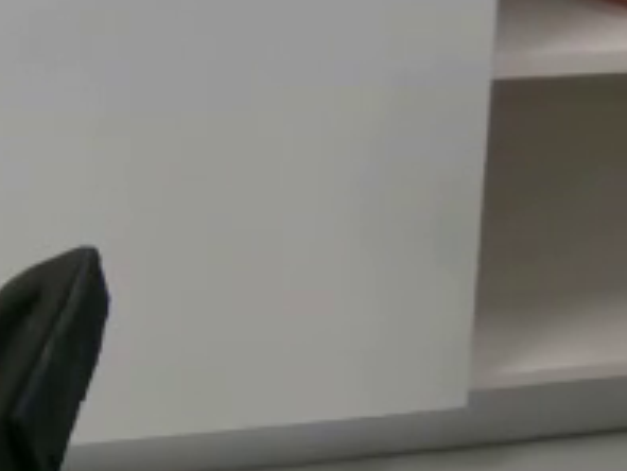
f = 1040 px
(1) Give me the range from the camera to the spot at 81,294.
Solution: About 125 millimetres
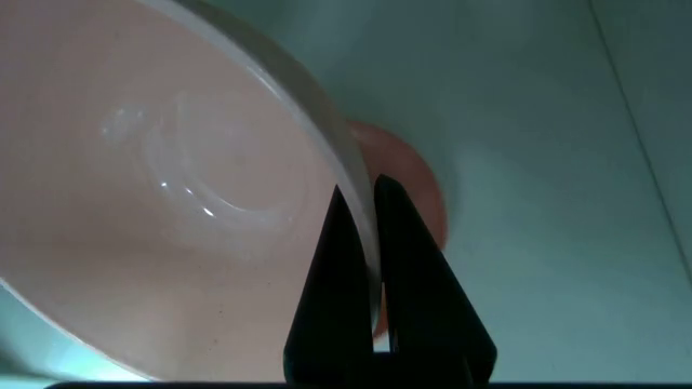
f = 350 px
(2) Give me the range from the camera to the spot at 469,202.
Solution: About 216 millimetres
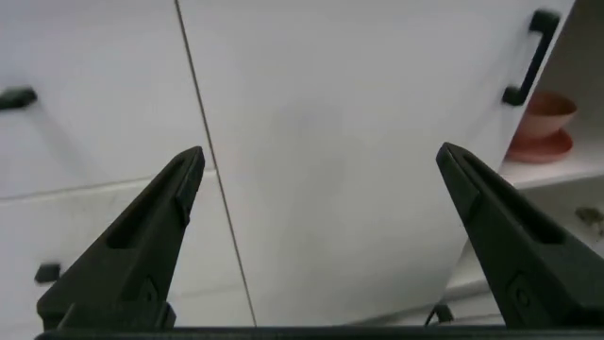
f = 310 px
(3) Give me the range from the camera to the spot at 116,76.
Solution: About 258 millimetres
